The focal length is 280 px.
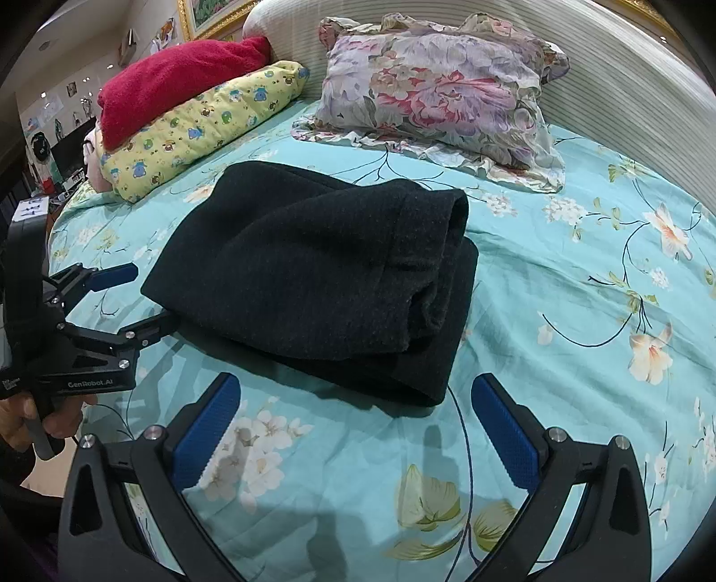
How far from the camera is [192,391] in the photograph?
0.560ft

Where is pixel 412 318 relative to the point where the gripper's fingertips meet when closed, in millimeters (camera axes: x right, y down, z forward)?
(26, -26, -2)

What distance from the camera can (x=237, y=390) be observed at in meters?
0.11

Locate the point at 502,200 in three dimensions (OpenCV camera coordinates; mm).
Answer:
(168, -107, 269)

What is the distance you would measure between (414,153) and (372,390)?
312 millimetres

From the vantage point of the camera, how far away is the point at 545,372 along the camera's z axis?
0.14m

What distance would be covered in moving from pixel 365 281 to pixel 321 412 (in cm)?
8.5

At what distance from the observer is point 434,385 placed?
0.14m

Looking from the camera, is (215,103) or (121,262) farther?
(215,103)

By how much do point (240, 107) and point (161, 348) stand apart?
0.52m

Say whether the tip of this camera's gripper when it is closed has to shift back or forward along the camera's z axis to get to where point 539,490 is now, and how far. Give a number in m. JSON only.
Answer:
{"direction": "back", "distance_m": 0.084}

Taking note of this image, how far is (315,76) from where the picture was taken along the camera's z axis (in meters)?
0.48

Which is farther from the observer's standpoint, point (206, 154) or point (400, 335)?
point (206, 154)

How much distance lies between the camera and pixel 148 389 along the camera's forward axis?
0.561 feet

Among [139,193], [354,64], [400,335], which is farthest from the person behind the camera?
[139,193]

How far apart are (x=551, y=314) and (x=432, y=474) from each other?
14.2 cm

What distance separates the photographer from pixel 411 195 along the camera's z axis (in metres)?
0.15

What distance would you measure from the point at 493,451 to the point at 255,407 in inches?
5.89

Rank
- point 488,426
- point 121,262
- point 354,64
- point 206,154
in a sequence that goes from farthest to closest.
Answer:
point 206,154 > point 354,64 > point 121,262 > point 488,426

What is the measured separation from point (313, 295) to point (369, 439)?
9.2 centimetres

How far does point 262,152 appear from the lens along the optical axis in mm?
420

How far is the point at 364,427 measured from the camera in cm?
15.3

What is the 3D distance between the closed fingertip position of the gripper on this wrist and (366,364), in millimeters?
17

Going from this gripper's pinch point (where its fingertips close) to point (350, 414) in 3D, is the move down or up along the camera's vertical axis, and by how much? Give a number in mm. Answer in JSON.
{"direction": "down", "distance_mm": 37}

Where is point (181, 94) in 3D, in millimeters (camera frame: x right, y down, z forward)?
(-373, -431, 383)

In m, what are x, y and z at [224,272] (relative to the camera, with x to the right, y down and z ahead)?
(-0.095, -0.017, 0.184)

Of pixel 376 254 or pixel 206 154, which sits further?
pixel 206 154
